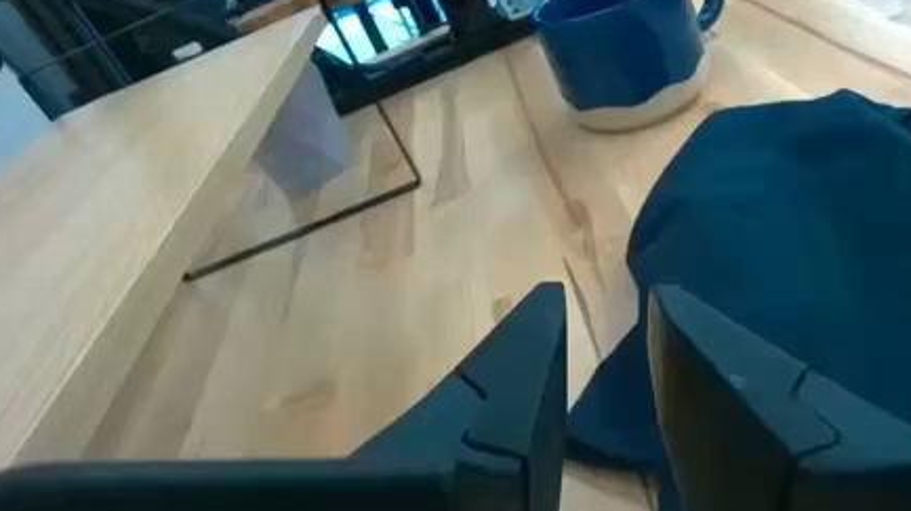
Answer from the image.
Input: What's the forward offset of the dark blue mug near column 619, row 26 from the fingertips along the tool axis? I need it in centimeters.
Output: ~34.2 centimeters
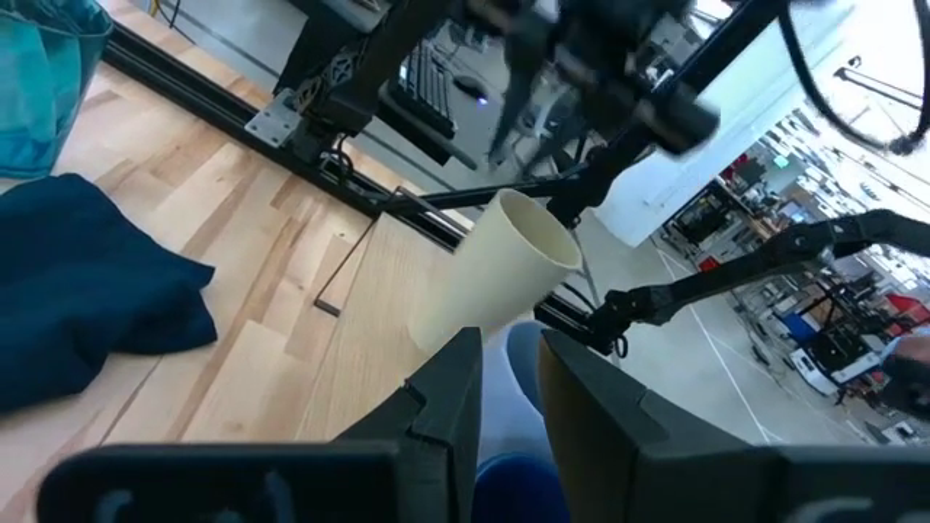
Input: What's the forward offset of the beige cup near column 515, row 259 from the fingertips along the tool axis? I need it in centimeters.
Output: ~20.3 centimeters
